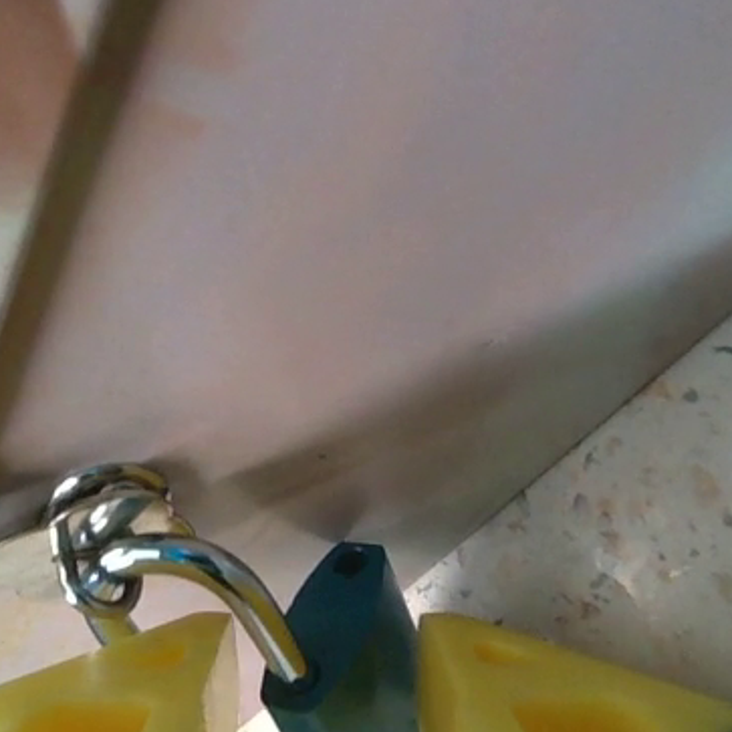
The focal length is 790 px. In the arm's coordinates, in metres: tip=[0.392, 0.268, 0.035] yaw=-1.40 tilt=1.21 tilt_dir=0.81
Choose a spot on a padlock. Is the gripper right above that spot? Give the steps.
Padlock: at (345, 718)
Where the gripper would land: (327, 652)
Gap right in the picture ~ 0.003 m
Gap up in the picture ~ -0.007 m
Picture right, in the arm's axes = (cos(yaw), sin(yaw)) = (cos(-1.40), sin(-1.40)) = (0.170, -0.985)
Picture up, in the arm's axes = (-sin(yaw), cos(yaw)) = (0.985, 0.170)
Move = gap right * picture right + gap up * picture up = 0.003 * (0.170, -0.985) + (-0.007) * (0.985, 0.170) = (-0.006, -0.004) m
Goal = tip + move = (0.392, 0.268) + (-0.006, -0.004) = (0.386, 0.264) m
Distance to move = sqrt((-0.006)**2 + (-0.004)**2) = 0.007 m
Lined up (within 0.02 m)? 0.007 < 0.02, so yes
